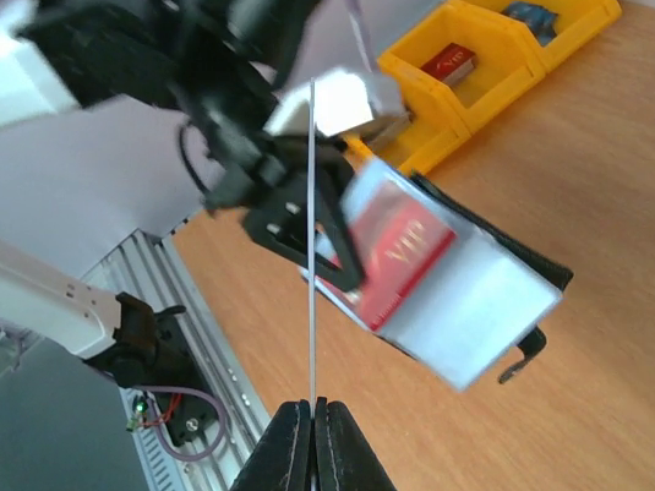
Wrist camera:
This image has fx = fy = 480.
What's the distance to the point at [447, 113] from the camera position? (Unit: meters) ~0.602m
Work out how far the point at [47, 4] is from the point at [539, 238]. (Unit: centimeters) ~48.9cm
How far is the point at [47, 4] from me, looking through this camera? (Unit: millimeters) ~278mm
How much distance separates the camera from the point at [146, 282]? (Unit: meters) ~0.761m
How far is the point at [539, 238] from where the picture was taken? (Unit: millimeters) ~531mm
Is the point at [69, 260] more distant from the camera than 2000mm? no
